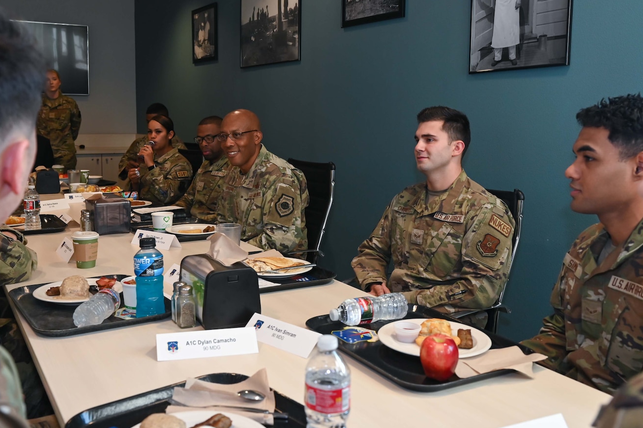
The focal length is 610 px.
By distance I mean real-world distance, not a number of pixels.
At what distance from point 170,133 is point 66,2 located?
356 centimetres

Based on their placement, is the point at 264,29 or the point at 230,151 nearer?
the point at 230,151

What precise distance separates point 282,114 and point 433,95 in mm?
1667

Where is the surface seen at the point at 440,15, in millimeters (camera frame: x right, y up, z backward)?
(620, 1042, -3187)

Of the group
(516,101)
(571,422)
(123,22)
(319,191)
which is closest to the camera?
(571,422)

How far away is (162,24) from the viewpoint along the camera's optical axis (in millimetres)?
6752

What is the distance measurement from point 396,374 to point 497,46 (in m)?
2.07

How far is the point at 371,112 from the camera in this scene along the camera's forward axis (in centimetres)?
374

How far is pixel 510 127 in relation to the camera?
2.88m

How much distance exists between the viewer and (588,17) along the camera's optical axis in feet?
8.14

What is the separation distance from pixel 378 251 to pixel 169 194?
7.58 ft

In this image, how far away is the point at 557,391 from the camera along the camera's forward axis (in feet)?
4.05

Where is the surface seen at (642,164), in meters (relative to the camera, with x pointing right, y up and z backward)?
(0.87, 0.14, -1.70)

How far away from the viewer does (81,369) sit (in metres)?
1.27

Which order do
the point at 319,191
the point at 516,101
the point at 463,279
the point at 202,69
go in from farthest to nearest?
the point at 202,69 → the point at 319,191 → the point at 516,101 → the point at 463,279

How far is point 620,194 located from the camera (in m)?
1.69

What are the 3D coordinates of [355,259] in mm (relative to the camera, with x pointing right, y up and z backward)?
(147, -200, -2688)

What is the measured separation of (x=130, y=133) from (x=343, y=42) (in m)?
4.77

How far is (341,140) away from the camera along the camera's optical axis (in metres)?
4.03

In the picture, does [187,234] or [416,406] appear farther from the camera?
[187,234]

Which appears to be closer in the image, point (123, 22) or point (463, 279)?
point (463, 279)

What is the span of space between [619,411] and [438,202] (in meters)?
1.95

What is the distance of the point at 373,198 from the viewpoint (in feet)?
12.4
